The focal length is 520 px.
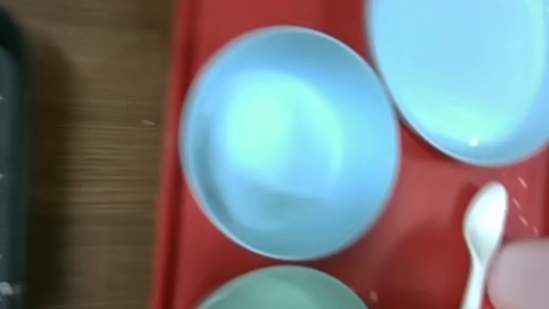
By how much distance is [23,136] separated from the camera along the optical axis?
26.2 centimetres

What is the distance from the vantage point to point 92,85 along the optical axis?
27.8cm

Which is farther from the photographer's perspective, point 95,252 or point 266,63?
point 266,63

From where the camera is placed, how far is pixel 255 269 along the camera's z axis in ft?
0.98

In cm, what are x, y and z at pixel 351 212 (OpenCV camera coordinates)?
(4.3, 3.3, 29.4)

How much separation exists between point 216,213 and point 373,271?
0.12 metres

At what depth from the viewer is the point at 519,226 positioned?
377mm

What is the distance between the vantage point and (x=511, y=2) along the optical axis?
0.38 metres

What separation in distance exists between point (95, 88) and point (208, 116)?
6.2 cm

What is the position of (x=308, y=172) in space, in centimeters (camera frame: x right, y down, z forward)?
(2.0, 1.1, 31.5)

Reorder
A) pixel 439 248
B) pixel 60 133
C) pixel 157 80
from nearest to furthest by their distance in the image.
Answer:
1. pixel 60 133
2. pixel 157 80
3. pixel 439 248

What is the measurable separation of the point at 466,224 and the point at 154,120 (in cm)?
21.5

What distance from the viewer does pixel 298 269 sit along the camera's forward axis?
28.7cm

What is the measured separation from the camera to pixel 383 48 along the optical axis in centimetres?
33.5

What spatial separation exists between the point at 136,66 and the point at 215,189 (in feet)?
0.27

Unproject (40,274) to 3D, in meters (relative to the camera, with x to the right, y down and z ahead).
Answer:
(-0.121, 0.062, 0.261)

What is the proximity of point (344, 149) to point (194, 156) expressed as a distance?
0.09 m

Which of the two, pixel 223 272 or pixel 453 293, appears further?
pixel 453 293

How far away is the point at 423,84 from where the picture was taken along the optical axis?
348mm

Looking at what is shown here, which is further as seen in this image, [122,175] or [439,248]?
[439,248]

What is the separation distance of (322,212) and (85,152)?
0.14m

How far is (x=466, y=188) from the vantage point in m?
0.36

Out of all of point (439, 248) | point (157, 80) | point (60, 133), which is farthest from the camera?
point (439, 248)
